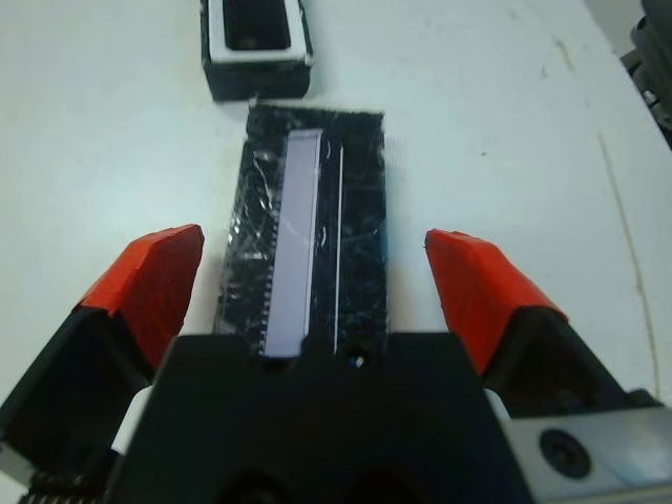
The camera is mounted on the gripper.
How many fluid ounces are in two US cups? Two US cups hold 16 US fluid ounces.
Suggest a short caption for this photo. Gripper above a black case
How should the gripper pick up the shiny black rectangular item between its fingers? Close the fingers gently on its two long sides and lift it straight up.
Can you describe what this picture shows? A gripper with red-tipped fingers is poised over a shiny black rectangular item with a pale strip on it, with another black item with a white frame behind it on a white surface.
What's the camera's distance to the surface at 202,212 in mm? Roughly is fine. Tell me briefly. The camera sees the surface at 202,212 at a depth of 140 millimeters.
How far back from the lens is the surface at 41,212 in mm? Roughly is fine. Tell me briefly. From the viewpoint of this photo, the surface at 41,212 is 136 millimeters away.
